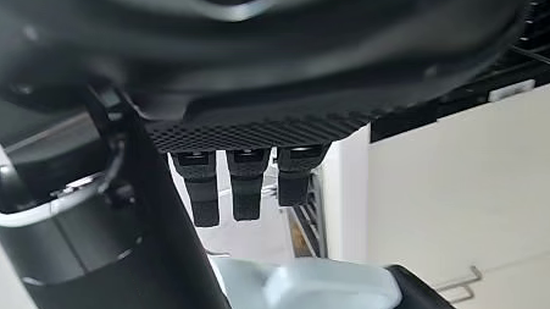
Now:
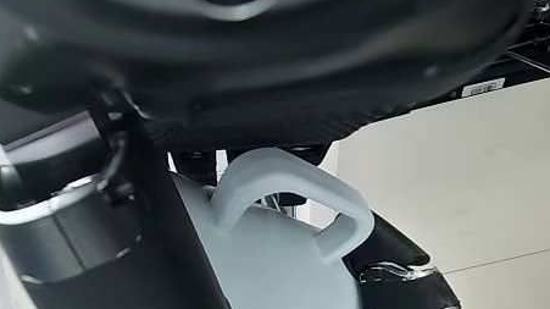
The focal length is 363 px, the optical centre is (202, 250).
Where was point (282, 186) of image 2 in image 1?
moved
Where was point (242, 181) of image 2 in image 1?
moved
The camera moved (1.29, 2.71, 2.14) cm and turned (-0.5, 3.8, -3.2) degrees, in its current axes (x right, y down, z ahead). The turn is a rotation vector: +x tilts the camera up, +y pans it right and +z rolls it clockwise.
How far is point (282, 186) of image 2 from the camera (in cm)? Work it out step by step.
In image 1: it moved, so can't triangulate
Depth ≈ 10.1 cm
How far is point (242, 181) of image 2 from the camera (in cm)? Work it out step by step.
In image 1: it moved, so can't triangulate
Depth ≈ 9.5 cm
